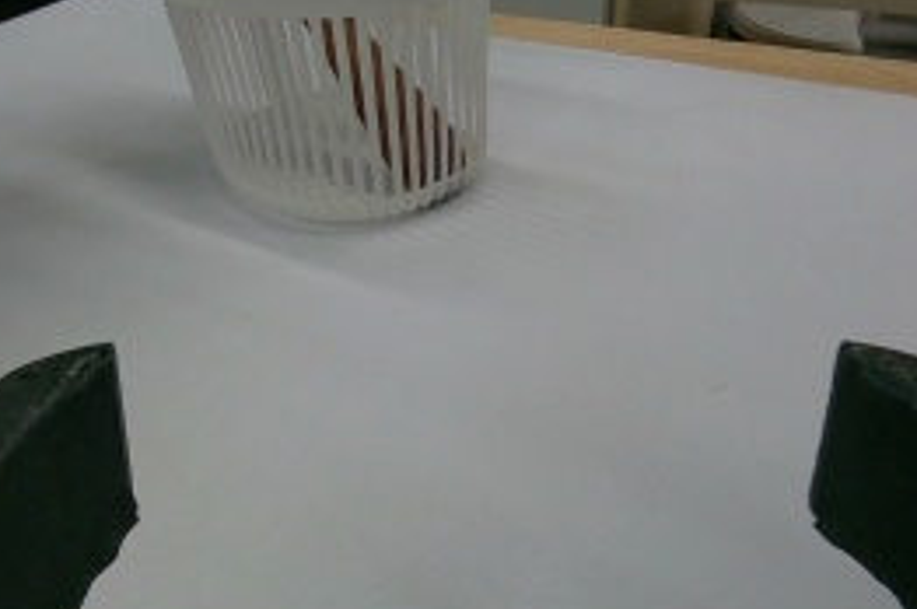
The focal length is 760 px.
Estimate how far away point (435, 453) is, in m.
0.210
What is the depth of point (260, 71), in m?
0.260
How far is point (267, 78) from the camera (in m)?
0.261
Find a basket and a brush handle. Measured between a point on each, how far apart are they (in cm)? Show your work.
Basket: pixel (341, 99), depth ~ 26.6 cm
Brush handle: pixel (390, 103), depth ~ 27.0 cm
Offset in the image plane ~ 1.7 cm
Depth offset = 27.0 - 26.6 = 0.4 cm
Total distance = sqrt(offset in the image plane**2 + depth offset**2) = sqrt(1.7**2 + 0.4**2) = 1.7 cm
